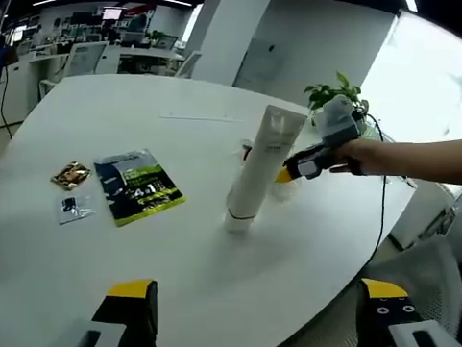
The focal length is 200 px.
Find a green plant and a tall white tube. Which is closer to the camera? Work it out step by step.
Green plant: pixel (321, 92), depth ≈ 100.4 cm
Tall white tube: pixel (282, 124), depth ≈ 20.6 cm
Comparison: 20.6 < 100.4
Answer: tall white tube
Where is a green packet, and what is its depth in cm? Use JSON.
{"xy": [139, 190], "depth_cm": 27.9}
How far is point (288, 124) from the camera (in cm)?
21.1
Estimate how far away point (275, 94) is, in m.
3.134
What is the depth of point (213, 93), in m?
0.887
